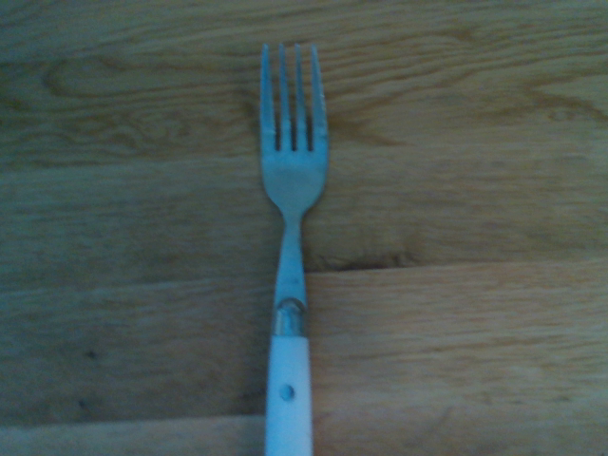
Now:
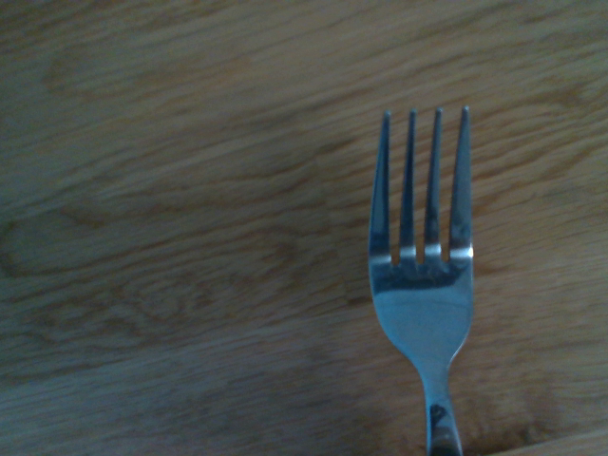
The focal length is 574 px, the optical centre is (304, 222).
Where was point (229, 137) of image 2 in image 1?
[223, 25]
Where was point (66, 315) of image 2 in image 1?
[87, 127]
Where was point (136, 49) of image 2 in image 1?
out of view
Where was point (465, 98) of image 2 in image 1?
[389, 25]
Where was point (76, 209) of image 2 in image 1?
[107, 58]
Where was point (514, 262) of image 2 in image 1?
[405, 139]
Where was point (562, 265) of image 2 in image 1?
[439, 146]
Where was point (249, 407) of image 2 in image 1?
[202, 207]
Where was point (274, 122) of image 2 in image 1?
[256, 20]
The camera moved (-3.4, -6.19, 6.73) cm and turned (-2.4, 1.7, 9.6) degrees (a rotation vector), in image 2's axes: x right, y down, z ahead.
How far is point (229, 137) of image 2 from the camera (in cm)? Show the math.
Match in image 1: (223, 25)
Lens distortion: small
With the camera's turn undone = (223, 25) rotated by (2.4, -1.7, -9.6) degrees = (170, 15)
Shift in y = 15 - 137 = -122 px
Pixels from centre = 15 - 222 = -207 px
Depth = (focal length · move down - pixels from centre · move ahead) / shift = (574 · (-6.19) - (-207) · 6.73) / (-122) = (-3553.06 - (-1393.11)) / (-122) = -2159.95 / (-122) = 17.7 cm
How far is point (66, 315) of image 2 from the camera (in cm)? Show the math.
Match in image 1: (87, 127)
Lens distortion: small
With the camera's turn undone = (87, 127) rotated by (2.4, -1.7, -9.6) degrees = (51, 141)
Shift in y = 141 - 315 = -174 px
Pixels from centre = 141 - 222 = -81 px
Depth = (focal length · move down - pixels from centre · move ahead) / shift = (574 · (-6.19) - (-81) · 6.73) / (-174) = (-3553.06 - (-545.13)) / (-174) = -3007.93 / (-174) = 17.3 cm
